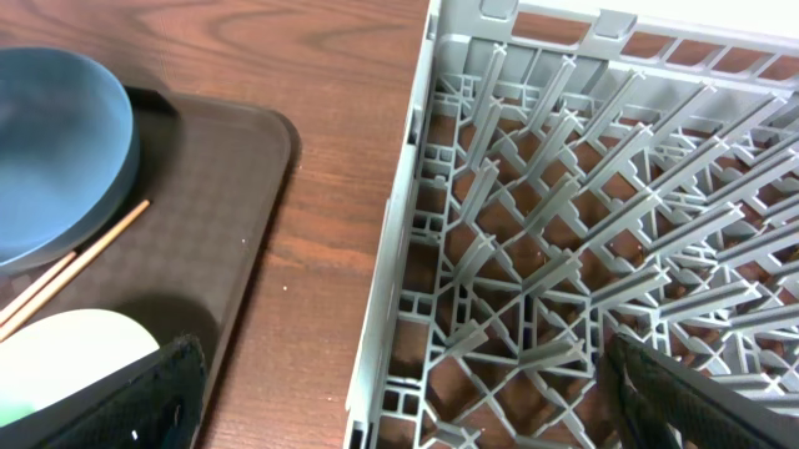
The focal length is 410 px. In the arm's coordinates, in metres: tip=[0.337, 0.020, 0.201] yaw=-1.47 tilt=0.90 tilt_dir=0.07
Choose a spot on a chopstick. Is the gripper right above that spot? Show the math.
Chopstick: pixel (51, 287)
Where the gripper would land: (384, 403)
Error right in the picture ≈ -0.246 m
Error up in the picture ≈ 0.077 m
Picture right, in the arm's axes = (cos(yaw), sin(yaw)) = (cos(-1.47), sin(-1.47)) = (0.101, -0.995)
Picture up, in the arm's axes = (-sin(yaw), cos(yaw)) = (0.995, 0.101)
Move = error right × picture right + error up × picture up = -0.246 × (0.101, -0.995) + 0.077 × (0.995, 0.101) = (0.052, 0.253) m
Goal = tip + move = (0.337, 0.020) + (0.052, 0.253) = (0.389, 0.273) m
Distance to move = √(0.052² + 0.253²) = 0.258 m
Lined up (within 0.02 m)? 0.258 ≥ 0.02, so no
